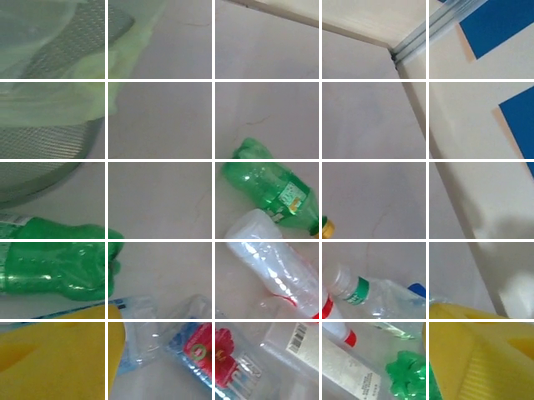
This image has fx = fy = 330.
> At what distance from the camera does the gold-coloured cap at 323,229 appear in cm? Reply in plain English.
The distance from the camera to the gold-coloured cap at 323,229 is 41.3 cm.
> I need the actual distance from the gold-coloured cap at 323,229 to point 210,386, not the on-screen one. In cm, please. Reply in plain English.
Measured in 3D, the distance from the gold-coloured cap at 323,229 to point 210,386 is 21.8 cm.
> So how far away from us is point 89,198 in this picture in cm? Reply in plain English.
The scene depth at point 89,198 is 32.4 cm.
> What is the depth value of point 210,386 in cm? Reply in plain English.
Seen from the camera, point 210,386 lies at a depth of 27.3 cm.
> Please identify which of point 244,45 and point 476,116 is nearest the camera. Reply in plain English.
Of point 244,45 and point 476,116, the one in front from the camera's view is point 244,45.
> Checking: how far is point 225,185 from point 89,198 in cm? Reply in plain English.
The segment joining point 225,185 and point 89,198 has a length of 15.3 cm.
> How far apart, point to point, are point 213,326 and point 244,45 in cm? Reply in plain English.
Point 244,45 lies at a distance from point 213,326 of about 42.5 cm.
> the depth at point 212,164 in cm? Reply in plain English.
Point 212,164 has a depth from the camera of 41.2 cm.
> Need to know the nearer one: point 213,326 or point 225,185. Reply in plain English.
Of point 213,326 and point 225,185, the one in front from the camera's view is point 213,326.
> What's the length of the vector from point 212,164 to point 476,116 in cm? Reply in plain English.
The distance separating point 212,164 and point 476,116 is roughly 60.9 cm.
